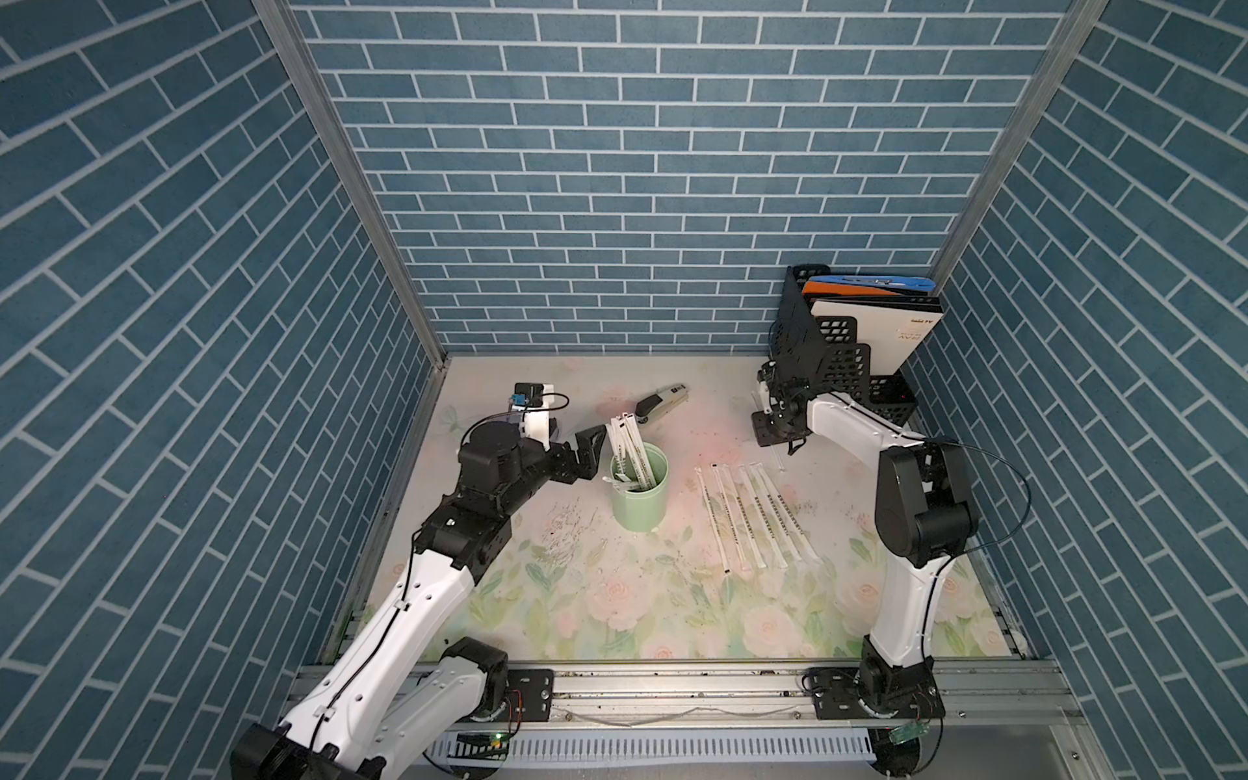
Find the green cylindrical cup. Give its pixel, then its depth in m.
(643, 509), 0.874 m
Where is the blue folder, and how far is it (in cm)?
(900, 285), 96.9 cm
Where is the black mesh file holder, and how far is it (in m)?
(804, 342), 0.971 m
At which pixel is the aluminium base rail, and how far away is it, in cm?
(974, 693), 77.3 cm
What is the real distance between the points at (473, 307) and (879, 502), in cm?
97.7
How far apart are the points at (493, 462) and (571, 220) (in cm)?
62.8
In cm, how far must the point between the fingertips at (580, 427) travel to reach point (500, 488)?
21.1
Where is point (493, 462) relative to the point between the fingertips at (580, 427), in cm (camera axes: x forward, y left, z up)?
-21.3, 6.8, -2.6
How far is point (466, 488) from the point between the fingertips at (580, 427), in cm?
22.8
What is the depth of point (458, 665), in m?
0.63
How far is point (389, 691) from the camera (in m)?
0.44
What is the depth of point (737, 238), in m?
1.02
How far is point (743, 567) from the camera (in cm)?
88.8
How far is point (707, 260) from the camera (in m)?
1.06
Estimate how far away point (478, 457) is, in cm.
52.7
